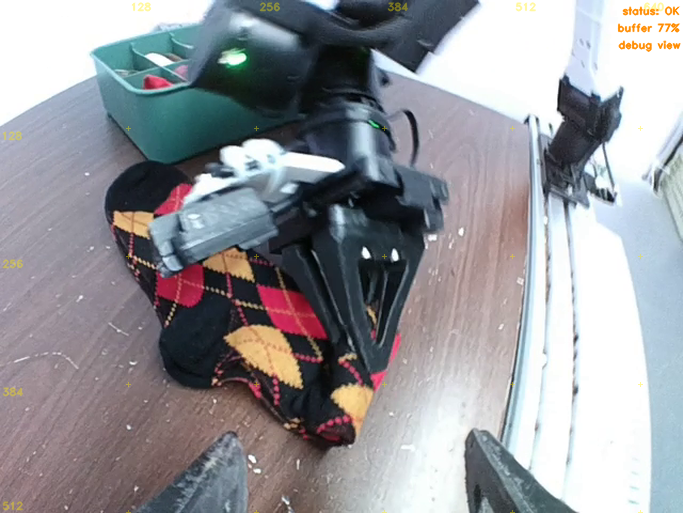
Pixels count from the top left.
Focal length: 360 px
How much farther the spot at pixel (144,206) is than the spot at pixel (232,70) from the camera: 3.6 inches.
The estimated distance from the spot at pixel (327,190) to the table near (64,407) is 7.8 inches.
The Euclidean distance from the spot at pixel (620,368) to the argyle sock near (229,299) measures 11.8 inches.
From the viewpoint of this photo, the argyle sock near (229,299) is 7.7 inches away.
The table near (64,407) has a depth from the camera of 6.0 inches.
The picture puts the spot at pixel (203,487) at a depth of 2.6 inches.
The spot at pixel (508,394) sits 8.3 inches from the camera.
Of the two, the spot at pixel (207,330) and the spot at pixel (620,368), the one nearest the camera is the spot at pixel (207,330).
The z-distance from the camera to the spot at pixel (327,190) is 6.9 inches.
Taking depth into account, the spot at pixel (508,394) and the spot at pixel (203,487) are 7.9 inches apart.
